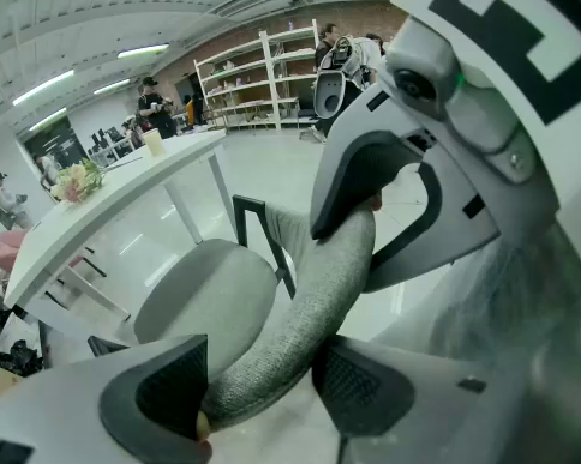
(1) distance from camera to the surface at 253,197 in feet? Use a full sentence.
Solution: Measured from the camera, the surface at 253,197 is 5.6 ft away.
(2) Where along the depth axis is the surface at 209,181, counting from the camera in feet? Use a full sentence.
Solution: The surface at 209,181 sits 6.8 ft from the camera.
(3) Say the depth of the surface at 419,236. (Unit: feet) Use a full sentence.
Solution: The surface at 419,236 sits 0.3 ft from the camera.
(4) How long would a straight line from the surface at 113,222 to the surface at 209,181 be in feet? Use a full sentence.
Solution: The segment joining the surface at 113,222 and the surface at 209,181 has a length of 6.3 ft.
